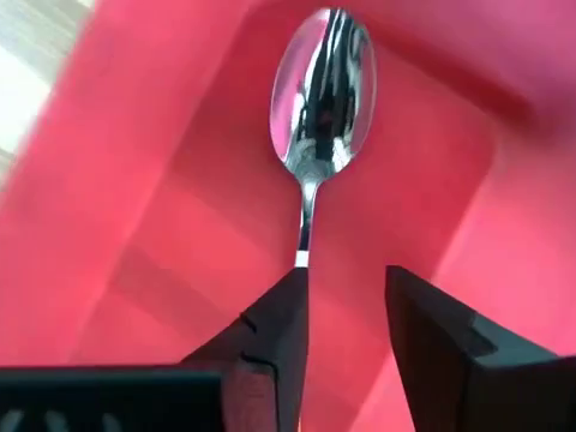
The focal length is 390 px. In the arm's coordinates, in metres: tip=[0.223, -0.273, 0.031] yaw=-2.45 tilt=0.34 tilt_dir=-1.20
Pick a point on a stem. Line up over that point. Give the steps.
Stem: pixel (305, 245)
Going straight down, the gripper lands at: (329, 261)
Offset right in the picture ~ -0.011 m
Offset up in the picture ~ 0.006 m
Picture right, in the arm's axes = (cos(yaw), sin(yaw)) = (cos(-2.45), sin(-2.45)) = (-0.770, -0.638)
Picture up, in the arm's axes = (-sin(yaw), cos(yaw)) = (0.638, -0.770)
Move = offset right * picture right + offset up * picture up = -0.011 * (-0.770, -0.638) + 0.006 * (0.638, -0.770) = (0.012, 0.002) m
Goal = tip + move = (0.223, -0.273) + (0.012, 0.002) = (0.235, -0.271) m
Distance to move = sqrt(0.012**2 + 0.002**2) = 0.012 m
Lined up to begin with (within 0.02 m)? 0.012 < 0.02, so yes
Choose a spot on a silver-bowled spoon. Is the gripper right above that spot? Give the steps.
Silver-bowled spoon: pixel (322, 89)
Going straight down, the gripper lands at: (329, 261)
Offset right in the picture ~ -0.006 m
Offset up in the picture ~ 0.061 m
Picture right, in the arm's axes = (cos(yaw), sin(yaw)) = (cos(-2.45), sin(-2.45)) = (-0.770, -0.638)
Picture up, in the arm's axes = (-sin(yaw), cos(yaw)) = (0.638, -0.770)
Move = offset right * picture right + offset up * picture up = -0.006 * (-0.770, -0.638) + 0.061 * (0.638, -0.770) = (0.044, -0.043) m
Goal = tip + move = (0.223, -0.273) + (0.044, -0.043) = (0.267, -0.316) m
Distance to move = sqrt(0.044**2 + (-0.043)**2) = 0.062 m
Lined up (within 0.02 m)? 0.062 >= 0.02, so no
